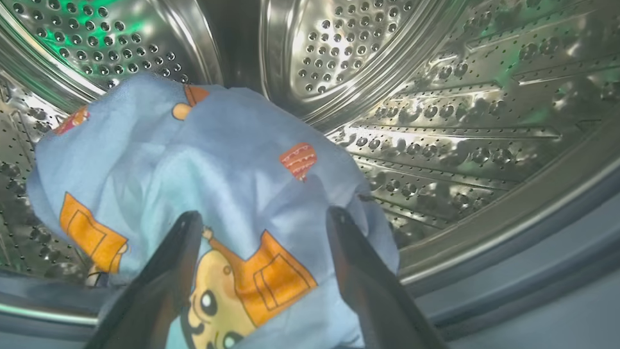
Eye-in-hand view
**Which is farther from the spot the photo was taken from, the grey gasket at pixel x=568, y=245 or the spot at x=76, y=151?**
the spot at x=76, y=151

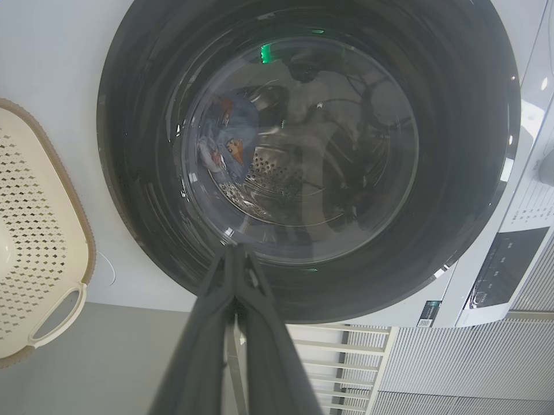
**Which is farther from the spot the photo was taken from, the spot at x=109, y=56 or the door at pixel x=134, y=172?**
the door at pixel x=134, y=172

